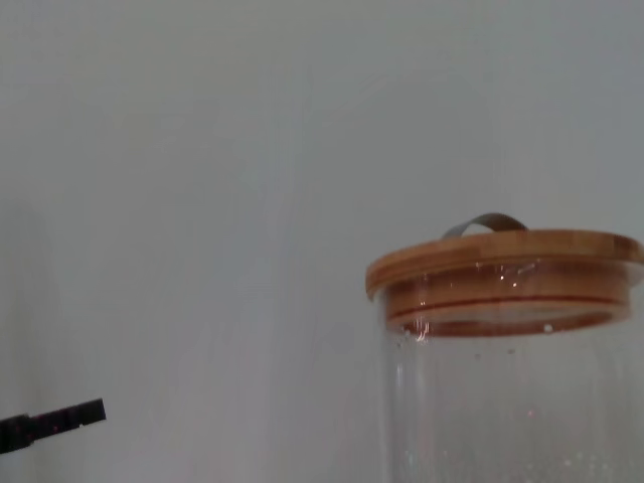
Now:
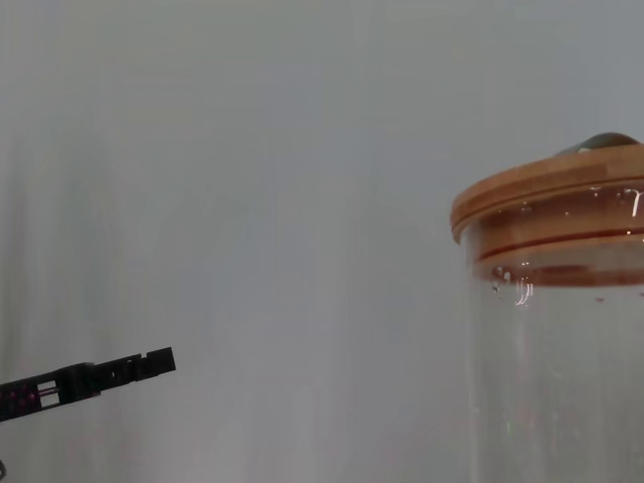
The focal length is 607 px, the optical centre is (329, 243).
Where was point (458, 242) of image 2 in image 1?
[372, 301]
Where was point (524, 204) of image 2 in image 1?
[420, 276]
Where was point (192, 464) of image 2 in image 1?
out of view
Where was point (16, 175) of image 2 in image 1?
out of view
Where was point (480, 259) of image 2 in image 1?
[389, 318]
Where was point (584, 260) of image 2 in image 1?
[468, 321]
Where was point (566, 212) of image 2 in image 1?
[451, 284]
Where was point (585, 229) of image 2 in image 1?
[466, 298]
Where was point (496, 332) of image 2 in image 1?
[402, 381]
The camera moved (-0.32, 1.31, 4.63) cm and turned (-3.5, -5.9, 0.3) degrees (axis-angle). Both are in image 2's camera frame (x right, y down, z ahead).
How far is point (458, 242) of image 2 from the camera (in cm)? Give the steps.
Same point in image 1: (372, 301)
Lens distortion: small
Corrected for the turn = (372, 301) rotated by (3.5, 5.9, -0.3) degrees = (435, 264)
Shift in x = 435 - 458 = -23 px
Pixels from centre = 435 - 329 = 106 px
Depth = (focal length × move right - pixels from centre × move ahead) / shift = (607 × (-0.32) - 106 × 4.63) / (-23) = (-194.24 - 490.78) / (-23) = -685.02 / (-23) = 29.8 cm
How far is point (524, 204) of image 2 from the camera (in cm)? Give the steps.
Same point in image 1: (420, 276)
Lens distortion: small
Corrected for the turn = (420, 276) rotated by (3.5, 5.9, -0.3) degrees = (485, 239)
Shift in x = 485 - 524 = -39 px
Pixels from centre = 485 - 329 = 156 px
Depth = (focal length × move right - pixels from centre × move ahead) / shift = (607 × (-0.32) - 156 × 4.63) / (-39) = (-194.24 - 722.28) / (-39) = -916.52 / (-39) = 23.5 cm
